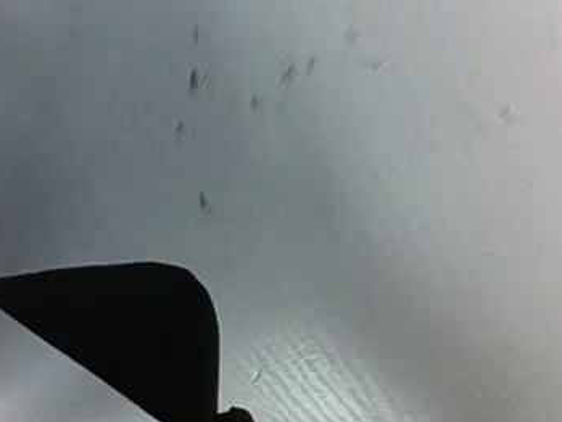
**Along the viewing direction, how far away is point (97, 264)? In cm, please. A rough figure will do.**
Depth: 14 centimeters.

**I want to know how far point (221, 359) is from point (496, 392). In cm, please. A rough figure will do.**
Approximately 9 centimeters.

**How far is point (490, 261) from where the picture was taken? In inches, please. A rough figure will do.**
Depth: 6 inches.

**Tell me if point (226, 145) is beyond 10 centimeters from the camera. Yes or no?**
Yes

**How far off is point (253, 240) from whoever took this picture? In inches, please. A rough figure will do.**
It's roughly 6 inches from the lens.

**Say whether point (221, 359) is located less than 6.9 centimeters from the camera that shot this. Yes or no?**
No

